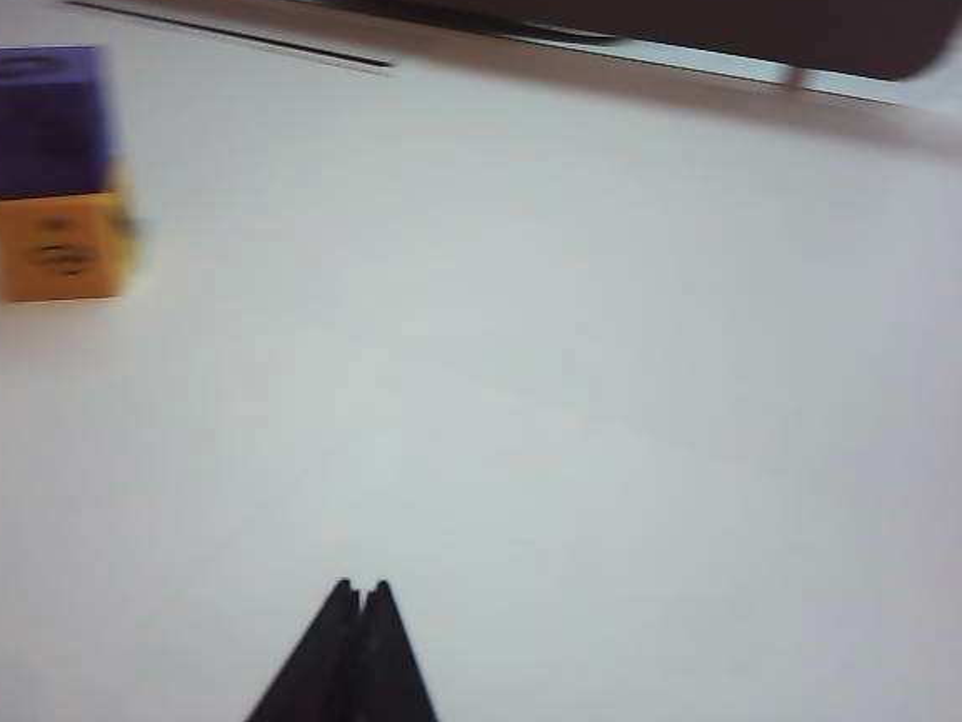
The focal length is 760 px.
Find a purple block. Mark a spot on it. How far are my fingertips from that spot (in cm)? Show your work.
Where the fingertips would meet: pixel (367, 614), depth ≈ 9.6 cm
Purple block: pixel (34, 97), depth ≈ 30.8 cm
Ahead = object depth − fingertip depth = 30.8 − 9.6 = 21.2 cm
Right of the fingertips ≈ -15.4 cm
Down from the fingertips ≈ -12.7 cm
Total distance = √(ahead² + right² + down²) = √(21.2² + (-15.4)² + (-12.7)²) = 29.1 cm
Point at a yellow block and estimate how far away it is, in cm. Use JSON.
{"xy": [64, 247], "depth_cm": 34.2}
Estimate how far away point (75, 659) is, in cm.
21.7
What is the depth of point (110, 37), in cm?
67.7
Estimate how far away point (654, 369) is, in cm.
33.8
